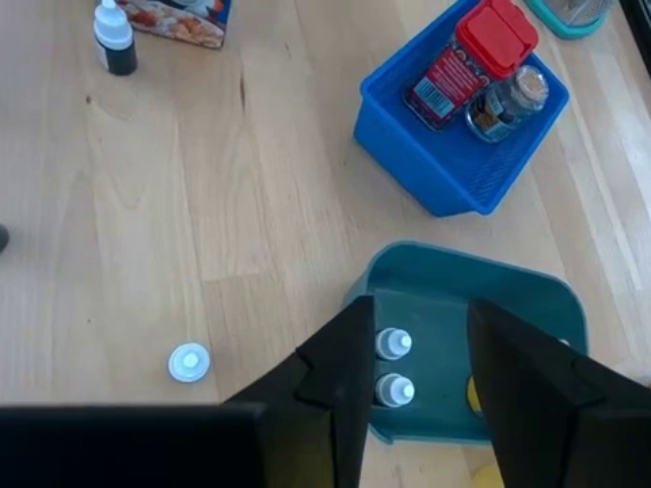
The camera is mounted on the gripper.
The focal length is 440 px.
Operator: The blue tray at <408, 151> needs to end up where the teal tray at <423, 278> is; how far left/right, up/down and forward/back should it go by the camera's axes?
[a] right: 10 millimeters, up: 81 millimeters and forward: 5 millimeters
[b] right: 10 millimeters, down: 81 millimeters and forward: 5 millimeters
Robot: [b] right: 10 millimeters, down: 81 millimeters and forward: 5 millimeters
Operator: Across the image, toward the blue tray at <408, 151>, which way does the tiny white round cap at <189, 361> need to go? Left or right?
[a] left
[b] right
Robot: [b] right
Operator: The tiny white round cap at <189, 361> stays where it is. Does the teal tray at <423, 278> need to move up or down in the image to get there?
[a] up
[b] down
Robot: [b] down
